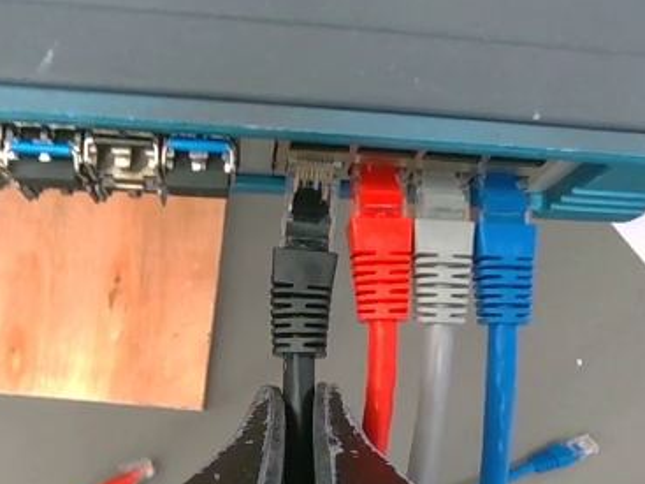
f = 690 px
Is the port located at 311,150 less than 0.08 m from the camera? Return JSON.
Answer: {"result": false}
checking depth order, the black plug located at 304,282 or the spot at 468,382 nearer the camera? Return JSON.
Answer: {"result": "black plug located at 304,282"}
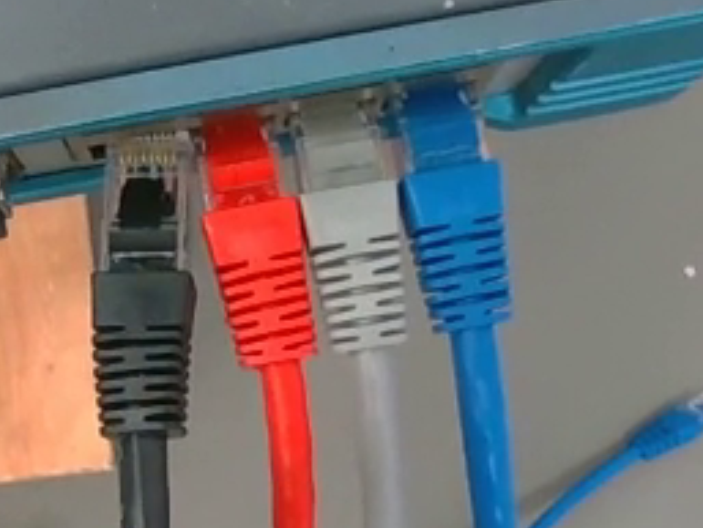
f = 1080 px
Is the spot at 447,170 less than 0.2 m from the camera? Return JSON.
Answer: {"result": true}
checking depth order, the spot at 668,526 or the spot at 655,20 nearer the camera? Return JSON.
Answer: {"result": "spot at 655,20"}
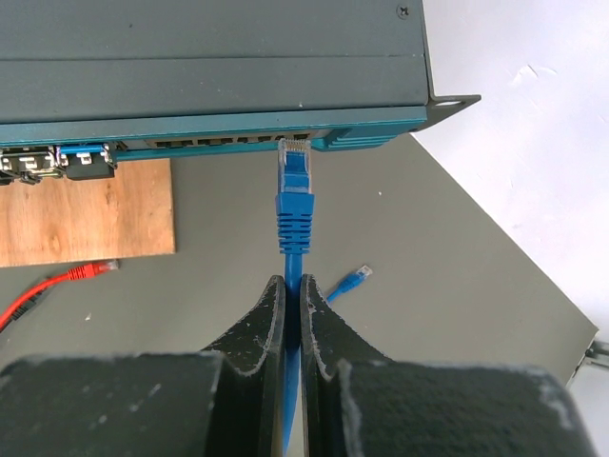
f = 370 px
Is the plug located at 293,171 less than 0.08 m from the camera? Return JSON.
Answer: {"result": false}
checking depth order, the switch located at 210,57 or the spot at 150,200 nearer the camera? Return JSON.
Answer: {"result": "switch located at 210,57"}
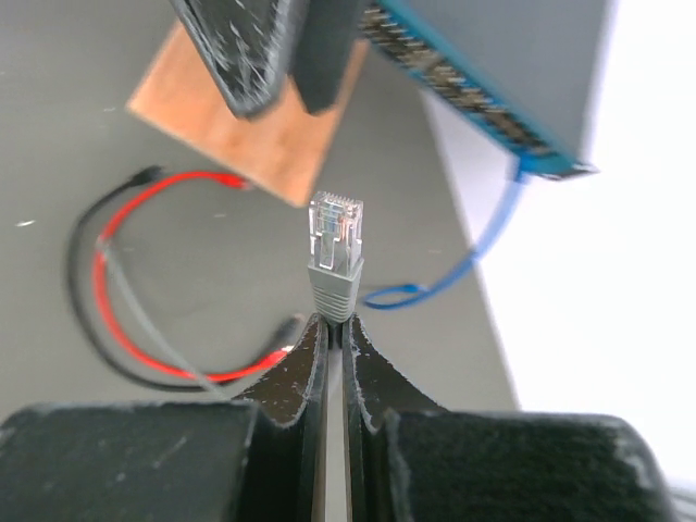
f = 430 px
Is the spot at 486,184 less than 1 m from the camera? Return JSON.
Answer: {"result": true}
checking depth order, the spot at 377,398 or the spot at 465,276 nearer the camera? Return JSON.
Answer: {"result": "spot at 377,398"}
